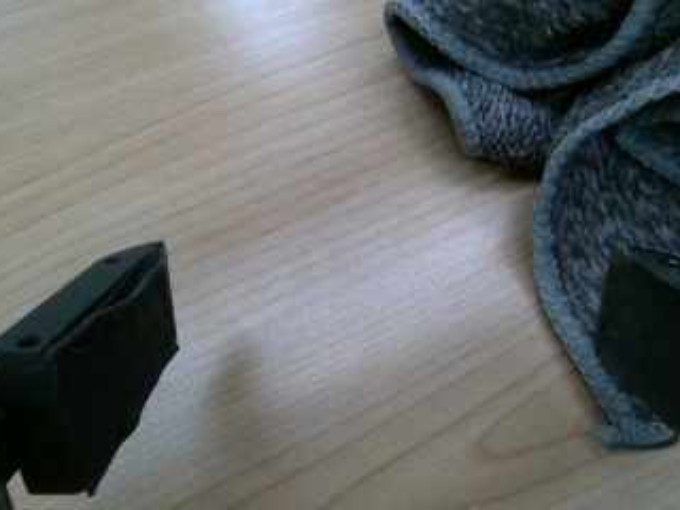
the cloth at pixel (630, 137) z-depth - 11.5 cm
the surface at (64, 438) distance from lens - 6.2 cm
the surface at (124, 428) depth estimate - 7.5 cm
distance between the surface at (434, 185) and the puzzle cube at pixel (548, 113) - puzzle cube not found
